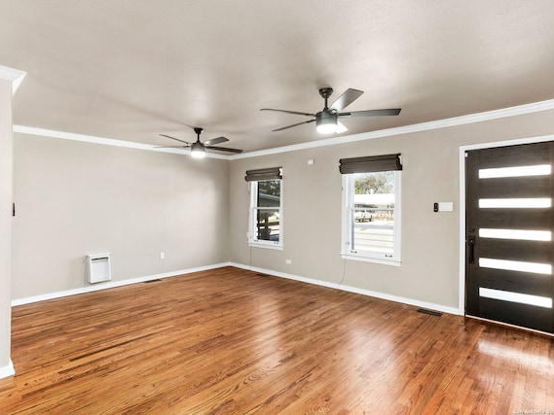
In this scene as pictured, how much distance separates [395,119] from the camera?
4074 mm

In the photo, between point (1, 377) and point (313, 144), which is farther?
point (313, 144)

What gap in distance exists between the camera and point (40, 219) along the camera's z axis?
4791mm

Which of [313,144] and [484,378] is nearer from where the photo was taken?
[484,378]

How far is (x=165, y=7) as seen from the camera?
6.03 ft

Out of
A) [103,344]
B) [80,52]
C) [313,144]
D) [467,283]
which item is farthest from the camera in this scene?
[313,144]

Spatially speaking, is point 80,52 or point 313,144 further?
point 313,144

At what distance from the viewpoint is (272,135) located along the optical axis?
5.15m

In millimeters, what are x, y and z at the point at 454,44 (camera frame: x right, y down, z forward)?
(1286, -1185, 2176)

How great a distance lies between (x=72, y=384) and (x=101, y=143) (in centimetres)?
406

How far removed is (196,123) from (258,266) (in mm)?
3478

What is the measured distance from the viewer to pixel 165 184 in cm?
621

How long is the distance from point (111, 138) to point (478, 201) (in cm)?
578

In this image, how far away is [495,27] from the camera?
1.98 m

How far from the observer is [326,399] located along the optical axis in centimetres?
227

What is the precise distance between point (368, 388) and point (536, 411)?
115 centimetres

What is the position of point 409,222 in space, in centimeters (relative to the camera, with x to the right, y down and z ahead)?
(197, 22, 448)

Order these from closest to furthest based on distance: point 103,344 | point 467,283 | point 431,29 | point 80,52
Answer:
point 431,29
point 80,52
point 103,344
point 467,283

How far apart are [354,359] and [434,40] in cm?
275

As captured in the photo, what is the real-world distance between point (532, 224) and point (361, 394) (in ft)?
9.32

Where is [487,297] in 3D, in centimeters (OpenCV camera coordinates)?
(265, 114, 377)

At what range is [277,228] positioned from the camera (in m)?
6.63

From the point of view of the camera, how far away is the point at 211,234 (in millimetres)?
7033
